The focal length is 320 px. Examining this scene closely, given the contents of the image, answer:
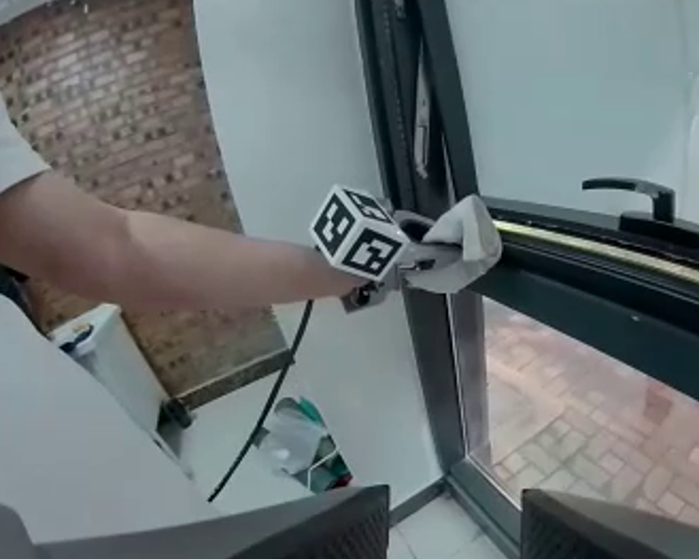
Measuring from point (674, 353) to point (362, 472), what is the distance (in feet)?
2.631

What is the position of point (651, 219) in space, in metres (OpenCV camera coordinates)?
(0.306, -0.080, 0.242)

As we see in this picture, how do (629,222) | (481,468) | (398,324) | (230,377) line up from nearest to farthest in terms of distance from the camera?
1. (629,222)
2. (398,324)
3. (481,468)
4. (230,377)

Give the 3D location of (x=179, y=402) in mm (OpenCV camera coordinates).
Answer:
(-962, 624, 1700)

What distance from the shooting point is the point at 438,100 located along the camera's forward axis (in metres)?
0.506

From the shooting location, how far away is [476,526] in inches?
29.04

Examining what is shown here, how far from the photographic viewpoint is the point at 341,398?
0.693 metres

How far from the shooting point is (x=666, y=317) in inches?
6.98

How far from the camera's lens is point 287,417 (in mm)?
1332

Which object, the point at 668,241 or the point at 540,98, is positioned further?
the point at 540,98

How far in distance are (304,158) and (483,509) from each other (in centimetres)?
93.4

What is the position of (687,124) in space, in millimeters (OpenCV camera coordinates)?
(311, -180, 196)

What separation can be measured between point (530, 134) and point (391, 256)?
27.9cm

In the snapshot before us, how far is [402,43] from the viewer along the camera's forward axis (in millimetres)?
472

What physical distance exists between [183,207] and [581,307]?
1696mm

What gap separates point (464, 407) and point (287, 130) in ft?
2.496

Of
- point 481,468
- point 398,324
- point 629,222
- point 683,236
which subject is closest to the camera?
point 683,236

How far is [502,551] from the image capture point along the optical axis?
623 mm

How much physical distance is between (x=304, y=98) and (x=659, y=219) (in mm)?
528

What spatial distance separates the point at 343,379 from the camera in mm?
681

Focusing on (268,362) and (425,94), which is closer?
(425,94)

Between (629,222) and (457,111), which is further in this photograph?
(457,111)

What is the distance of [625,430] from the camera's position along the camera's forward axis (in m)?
0.725
